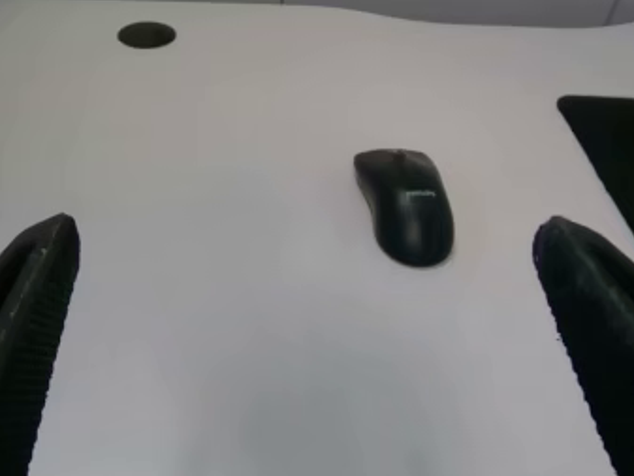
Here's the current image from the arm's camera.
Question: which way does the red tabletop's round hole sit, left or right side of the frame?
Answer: left, but the tabletop is white

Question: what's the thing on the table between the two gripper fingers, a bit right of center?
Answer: It's a black computer mouse.

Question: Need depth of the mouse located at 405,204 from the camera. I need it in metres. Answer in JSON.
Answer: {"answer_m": 0.421}

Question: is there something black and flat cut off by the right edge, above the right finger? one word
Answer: Yes

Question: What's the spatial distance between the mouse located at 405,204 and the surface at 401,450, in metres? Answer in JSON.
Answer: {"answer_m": 0.168}

